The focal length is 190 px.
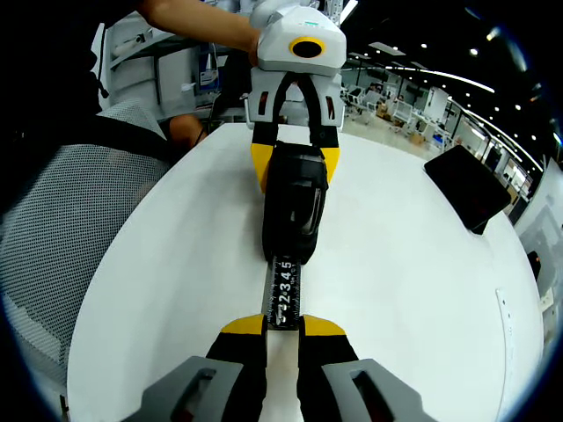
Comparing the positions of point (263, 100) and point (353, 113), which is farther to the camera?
point (353, 113)

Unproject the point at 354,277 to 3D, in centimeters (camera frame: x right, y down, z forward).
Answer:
(6.6, 5.0, 16.0)

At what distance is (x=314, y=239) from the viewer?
0.487 feet

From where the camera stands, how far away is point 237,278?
151 millimetres

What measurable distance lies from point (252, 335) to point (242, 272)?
80 mm

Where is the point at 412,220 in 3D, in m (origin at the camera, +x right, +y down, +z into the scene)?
(0.187, -0.005, 0.225)

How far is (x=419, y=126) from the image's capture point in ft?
9.343

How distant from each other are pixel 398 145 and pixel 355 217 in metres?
3.173

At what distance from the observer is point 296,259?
0.501 feet

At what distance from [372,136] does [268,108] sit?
3.050 metres

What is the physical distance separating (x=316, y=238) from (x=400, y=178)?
27.6cm

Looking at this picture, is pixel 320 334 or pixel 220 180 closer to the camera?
pixel 320 334

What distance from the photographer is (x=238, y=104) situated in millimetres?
900

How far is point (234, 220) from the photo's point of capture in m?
0.195

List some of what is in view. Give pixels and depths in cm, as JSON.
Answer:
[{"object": "case", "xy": [295, 212], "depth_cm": 13.2}]

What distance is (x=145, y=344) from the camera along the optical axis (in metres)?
0.096

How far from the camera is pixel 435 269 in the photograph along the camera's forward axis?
170 mm

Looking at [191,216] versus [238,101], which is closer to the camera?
[191,216]
